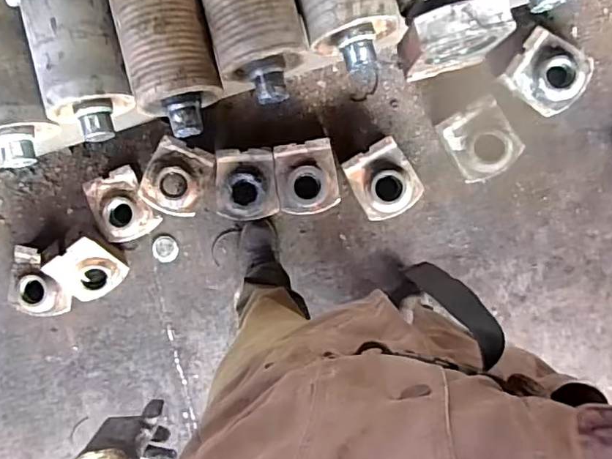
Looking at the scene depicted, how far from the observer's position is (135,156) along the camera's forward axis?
1.51 metres

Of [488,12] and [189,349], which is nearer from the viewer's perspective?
[488,12]

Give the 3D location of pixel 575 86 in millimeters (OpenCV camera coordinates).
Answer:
(673, -358, 1375)

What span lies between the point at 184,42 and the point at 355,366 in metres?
0.72

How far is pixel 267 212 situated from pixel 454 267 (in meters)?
0.54

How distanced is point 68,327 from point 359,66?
1106mm

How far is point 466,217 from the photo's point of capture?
1481mm

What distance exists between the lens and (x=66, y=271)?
139.6 cm

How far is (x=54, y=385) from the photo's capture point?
150.5 cm

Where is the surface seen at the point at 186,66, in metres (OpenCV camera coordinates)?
(-0.202, -0.275, 0.905)

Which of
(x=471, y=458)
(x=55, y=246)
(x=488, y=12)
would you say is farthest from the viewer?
(x=55, y=246)

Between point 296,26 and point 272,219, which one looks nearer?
point 296,26

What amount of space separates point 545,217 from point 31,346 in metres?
1.46

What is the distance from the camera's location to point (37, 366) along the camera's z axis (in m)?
1.50

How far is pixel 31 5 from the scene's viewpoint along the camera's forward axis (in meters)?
0.90

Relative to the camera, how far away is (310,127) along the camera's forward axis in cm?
150.9

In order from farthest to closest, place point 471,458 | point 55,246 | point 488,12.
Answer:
point 55,246 → point 488,12 → point 471,458

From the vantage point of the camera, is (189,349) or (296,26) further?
(189,349)

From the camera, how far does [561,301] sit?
1.48 m

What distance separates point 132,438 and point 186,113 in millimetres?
538

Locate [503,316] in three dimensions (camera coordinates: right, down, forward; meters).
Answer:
(0.539, 0.238, 1.504)

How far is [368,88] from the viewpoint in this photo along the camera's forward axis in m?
1.47

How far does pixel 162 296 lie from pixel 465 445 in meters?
1.34
